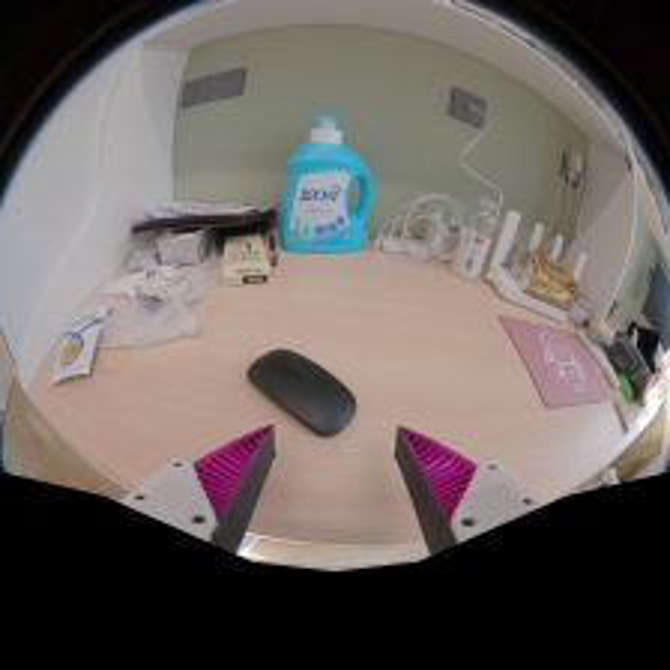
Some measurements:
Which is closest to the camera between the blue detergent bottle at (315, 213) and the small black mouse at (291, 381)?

small black mouse

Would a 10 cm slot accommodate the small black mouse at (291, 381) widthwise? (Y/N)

Y

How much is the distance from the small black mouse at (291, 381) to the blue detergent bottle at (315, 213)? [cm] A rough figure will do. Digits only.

34

